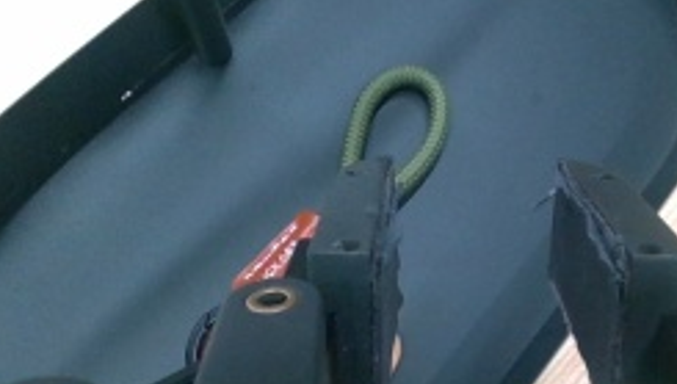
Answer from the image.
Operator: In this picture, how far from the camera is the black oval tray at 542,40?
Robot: The camera is separated from the black oval tray at 542,40 by 21.3 cm.
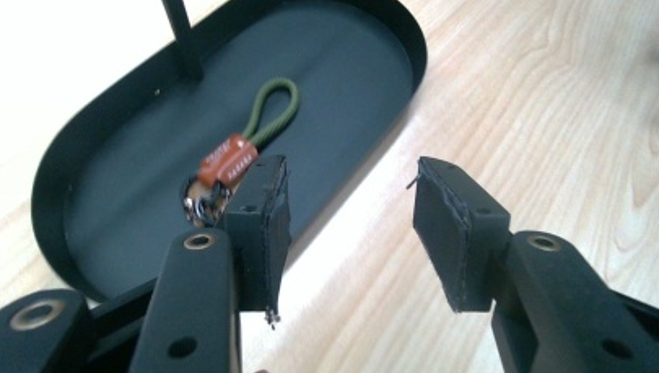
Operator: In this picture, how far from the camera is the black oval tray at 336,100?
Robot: The camera is separated from the black oval tray at 336,100 by 27.5 cm.
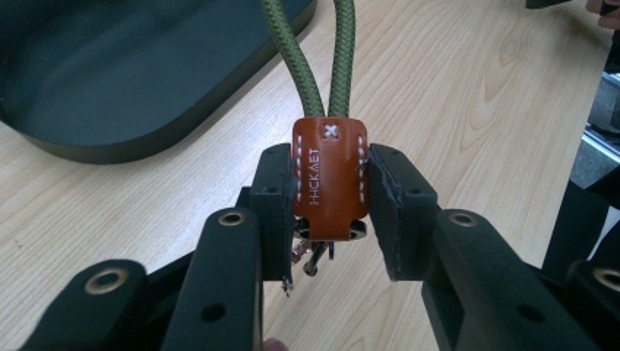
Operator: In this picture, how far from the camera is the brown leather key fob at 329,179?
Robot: The camera is separated from the brown leather key fob at 329,179 by 9.6 cm.
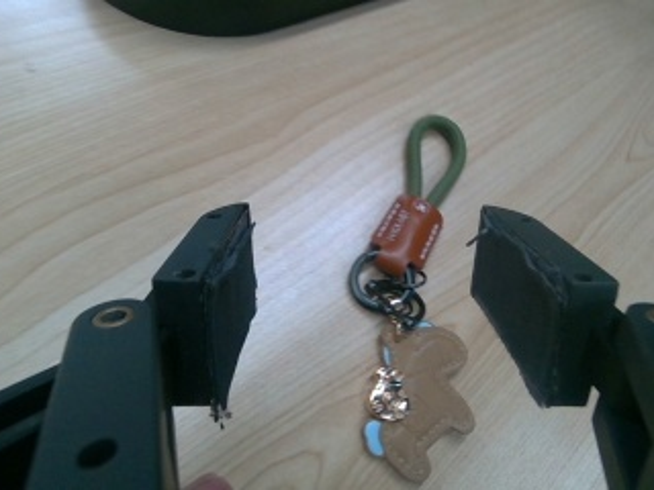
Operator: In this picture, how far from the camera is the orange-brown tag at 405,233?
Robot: The camera is separated from the orange-brown tag at 405,233 by 19.1 cm.
